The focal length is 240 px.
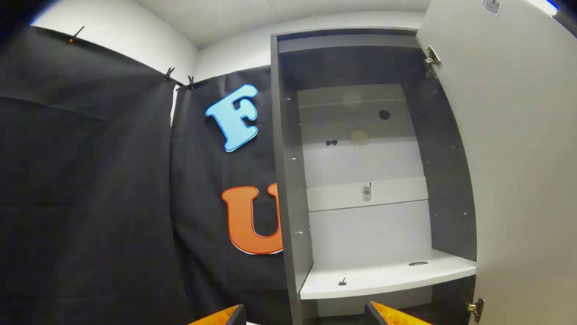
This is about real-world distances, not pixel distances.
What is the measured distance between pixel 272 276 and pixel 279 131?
0.605m

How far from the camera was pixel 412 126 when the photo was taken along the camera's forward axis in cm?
64.3

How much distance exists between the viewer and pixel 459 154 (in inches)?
15.52

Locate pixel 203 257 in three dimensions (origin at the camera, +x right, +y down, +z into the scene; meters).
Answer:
(-0.344, 0.406, 0.808)

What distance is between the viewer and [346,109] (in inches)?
27.14

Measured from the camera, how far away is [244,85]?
1.138 meters

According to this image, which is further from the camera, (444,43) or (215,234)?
(215,234)

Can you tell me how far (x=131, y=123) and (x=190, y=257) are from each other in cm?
70.1

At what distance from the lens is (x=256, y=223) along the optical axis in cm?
80.9

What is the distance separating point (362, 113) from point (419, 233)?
43.3 centimetres

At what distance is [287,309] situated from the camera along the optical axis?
68.0cm

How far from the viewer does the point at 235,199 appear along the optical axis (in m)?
0.870

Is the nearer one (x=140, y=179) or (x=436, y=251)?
(x=436, y=251)

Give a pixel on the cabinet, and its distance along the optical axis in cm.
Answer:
(367, 201), 59.7 cm

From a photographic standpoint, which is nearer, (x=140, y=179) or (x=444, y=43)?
(x=444, y=43)

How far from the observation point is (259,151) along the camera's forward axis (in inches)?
37.24

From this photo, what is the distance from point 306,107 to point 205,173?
52.6 cm

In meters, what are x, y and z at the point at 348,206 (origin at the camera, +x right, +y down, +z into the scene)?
(0.161, 0.131, 0.603)
